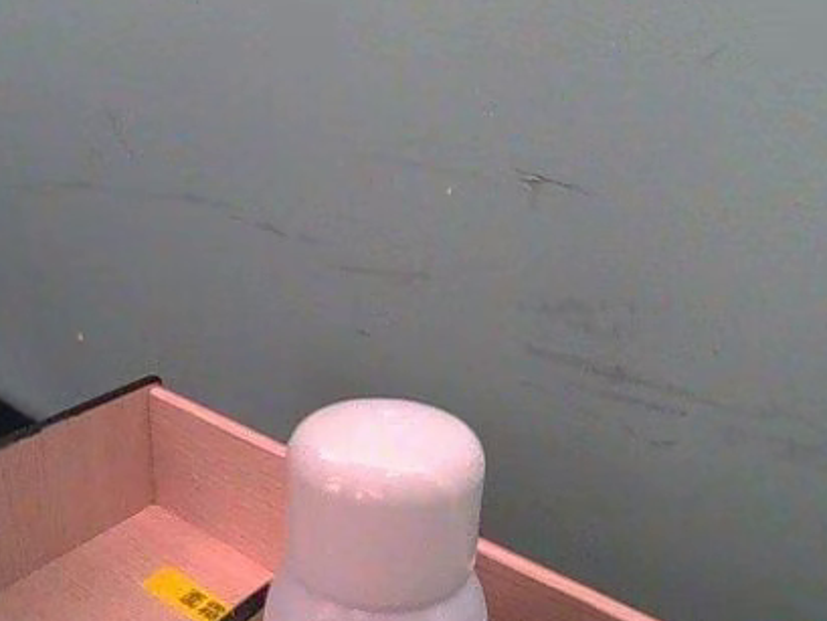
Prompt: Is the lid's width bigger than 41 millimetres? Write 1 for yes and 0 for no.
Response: 0

